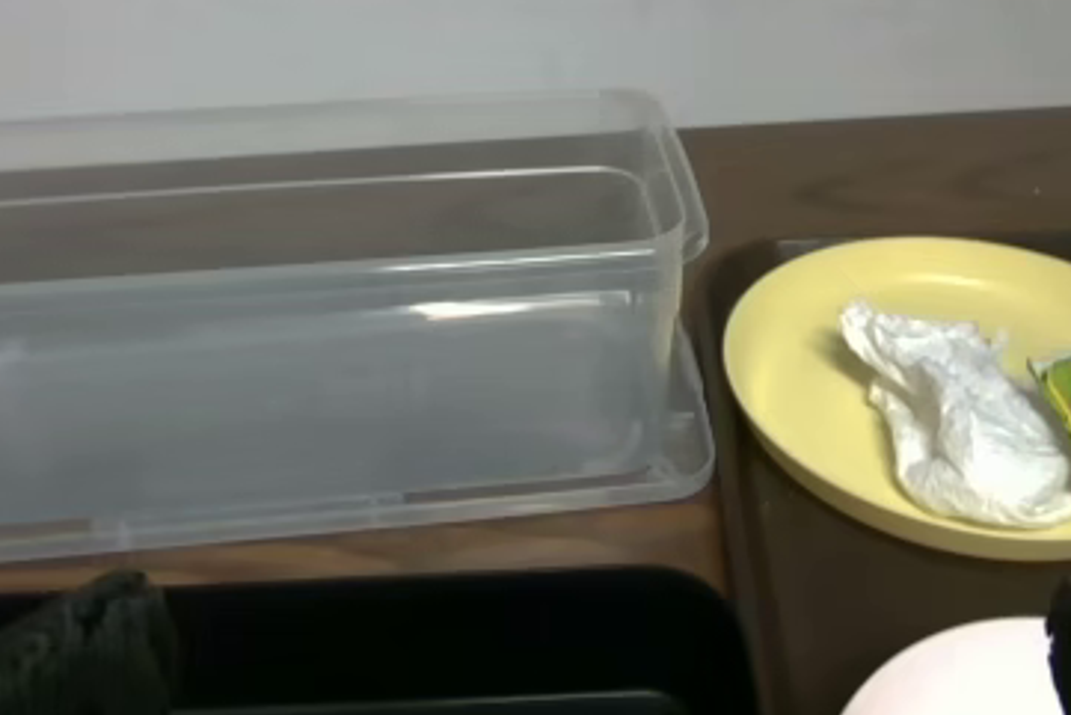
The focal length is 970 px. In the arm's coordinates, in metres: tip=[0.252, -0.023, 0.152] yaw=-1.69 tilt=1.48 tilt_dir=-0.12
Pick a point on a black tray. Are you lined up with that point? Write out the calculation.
Black tray: at (826, 624)
Going straight down, the gripper lands: below the image
Error right in the image ≈ 0.066 m
Error up in the image ≈ 0.131 m
Image right, in the arm's axes = (cos(yaw), sin(yaw)) = (cos(-1.69), sin(-1.69)) = (-0.119, -0.993)
Image up, in the arm's axes = (-sin(yaw), cos(yaw)) = (0.993, -0.119)
Move = error right × image right + error up × image up = 0.066 × (-0.119, -0.993) + 0.131 × (0.993, -0.119) = (0.122, -0.081) m
Target = tip + move = (0.252, -0.023) + (0.122, -0.081) = (0.374, -0.104) m
Length of the move = √(0.122² + (-0.081)²) = 0.146 m
Lined up (within 0.02 m)? 0.146 ≥ 0.02, so no
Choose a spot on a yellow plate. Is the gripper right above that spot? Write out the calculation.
Yellow plate: at (992, 283)
Going straight down, the gripper lands: below the image
Error right in the image ≈ 0.170 m
Error up in the image ≈ 0.303 m
Image right, in the arm's axes = (cos(yaw), sin(yaw)) = (cos(-1.69), sin(-1.69)) = (-0.119, -0.993)
Image up, in the arm's axes = (-sin(yaw), cos(yaw)) = (0.993, -0.119)
Move = error right × image right + error up × image up = 0.170 × (-0.119, -0.993) + 0.303 × (0.993, -0.119) = (0.281, -0.205) m
Target = tip + move = (0.252, -0.023) + (0.281, -0.205) = (0.533, -0.228) m
Length of the move = √(0.281² + (-0.205)²) = 0.348 m
Lined up (within 0.02 m)? 0.348 ≥ 0.02, so no
